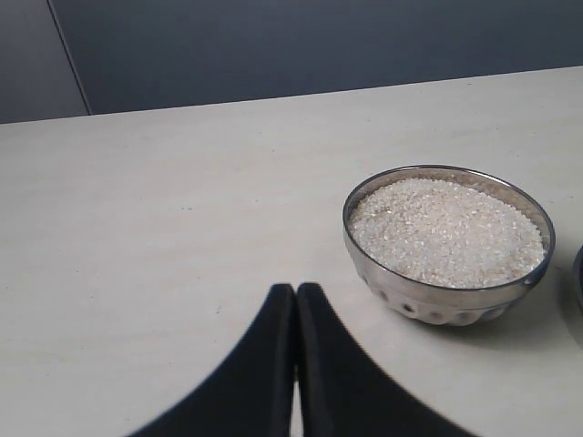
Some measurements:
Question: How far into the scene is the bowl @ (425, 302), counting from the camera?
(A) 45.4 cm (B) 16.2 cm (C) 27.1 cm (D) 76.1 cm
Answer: C

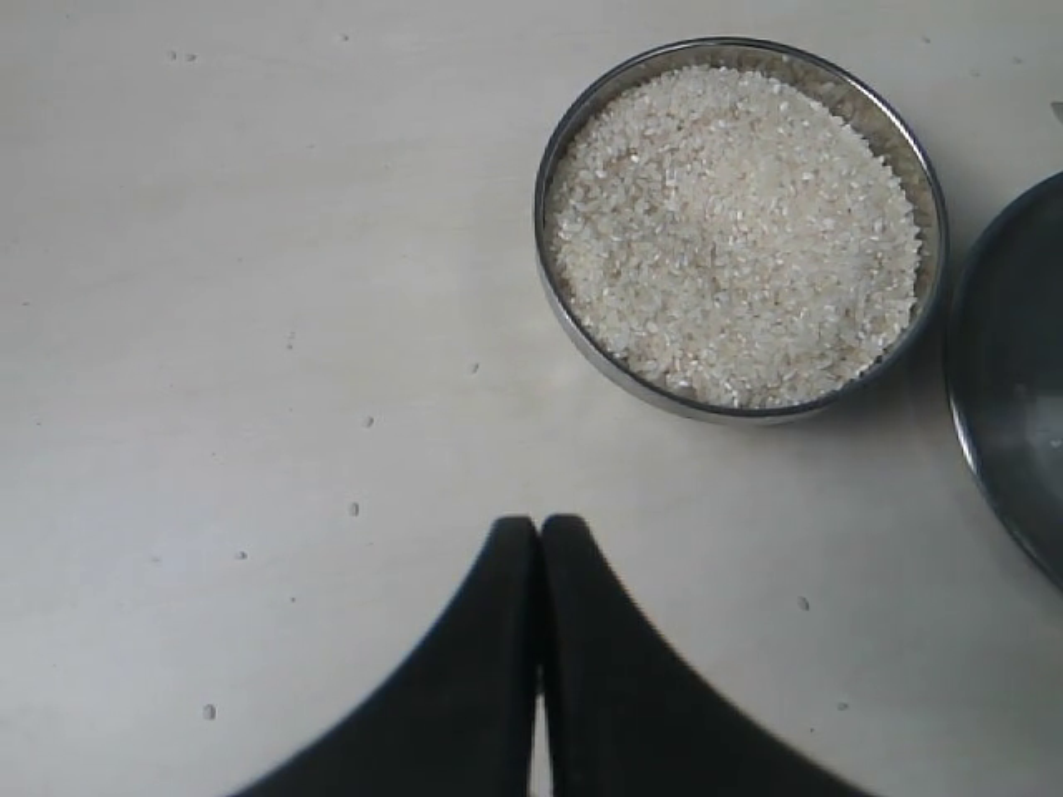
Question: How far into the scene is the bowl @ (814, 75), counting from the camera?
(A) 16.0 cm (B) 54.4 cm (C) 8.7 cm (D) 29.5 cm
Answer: D

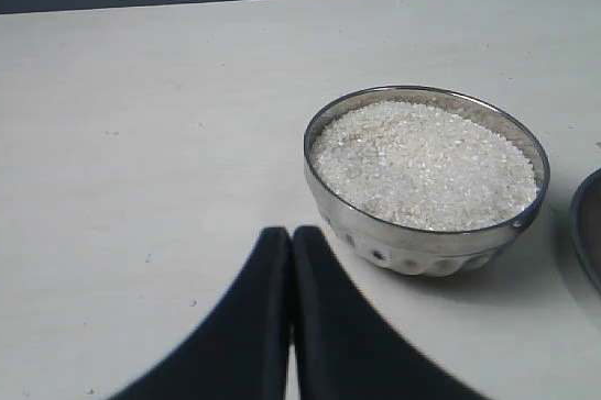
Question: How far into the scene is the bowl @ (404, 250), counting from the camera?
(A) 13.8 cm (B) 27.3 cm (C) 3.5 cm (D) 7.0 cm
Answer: B

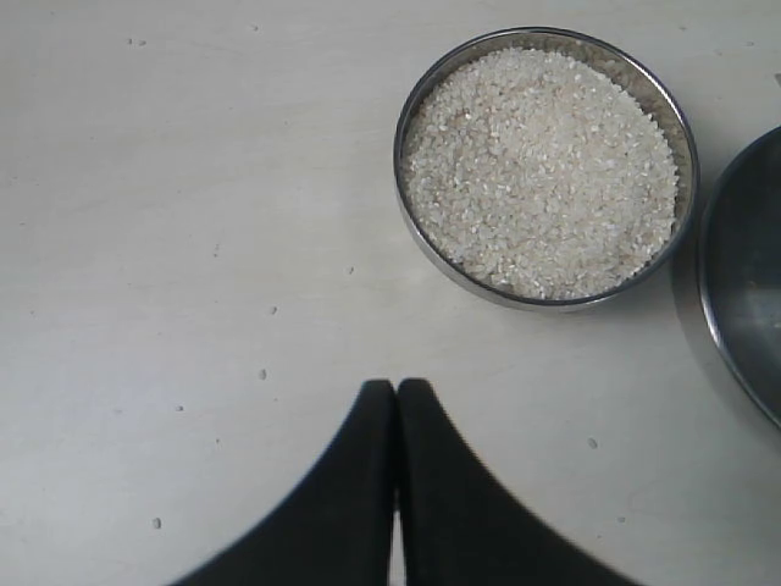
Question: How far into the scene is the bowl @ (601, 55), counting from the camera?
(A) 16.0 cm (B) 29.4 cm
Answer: B

